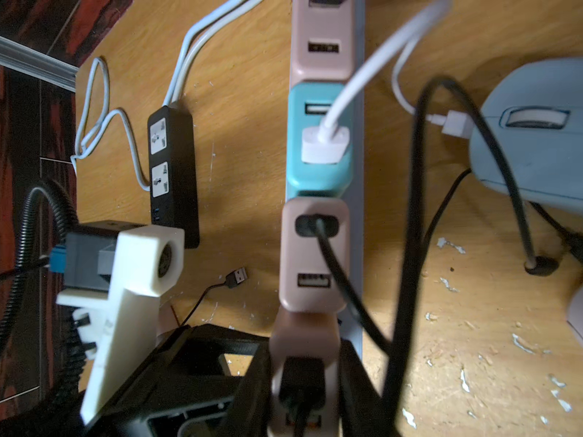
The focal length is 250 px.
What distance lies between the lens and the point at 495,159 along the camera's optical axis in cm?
11.4

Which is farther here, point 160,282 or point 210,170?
point 210,170

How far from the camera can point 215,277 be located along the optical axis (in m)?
0.278

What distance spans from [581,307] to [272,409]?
145 millimetres

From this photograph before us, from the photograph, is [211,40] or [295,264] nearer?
[295,264]

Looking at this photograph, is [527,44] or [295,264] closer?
[295,264]

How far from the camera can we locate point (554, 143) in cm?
10.2

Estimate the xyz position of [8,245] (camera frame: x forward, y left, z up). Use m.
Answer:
(0.499, 0.565, -0.050)

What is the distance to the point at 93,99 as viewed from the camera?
484 mm

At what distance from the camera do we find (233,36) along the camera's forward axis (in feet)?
0.871

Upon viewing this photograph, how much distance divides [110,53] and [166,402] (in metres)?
0.560

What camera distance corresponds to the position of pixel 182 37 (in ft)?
1.048

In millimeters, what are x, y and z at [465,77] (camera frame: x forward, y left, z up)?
(149, -108, 82)

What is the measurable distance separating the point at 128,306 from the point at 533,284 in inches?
8.35

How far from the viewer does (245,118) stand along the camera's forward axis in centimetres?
25.4

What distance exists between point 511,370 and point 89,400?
217mm

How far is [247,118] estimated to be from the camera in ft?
0.828

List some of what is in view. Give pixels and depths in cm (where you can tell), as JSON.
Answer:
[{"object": "black plug", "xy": [301, 375], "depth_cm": 7.0}, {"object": "teal adapter", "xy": [318, 178]}, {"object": "blue mouse", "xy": [563, 129], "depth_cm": 10.0}]
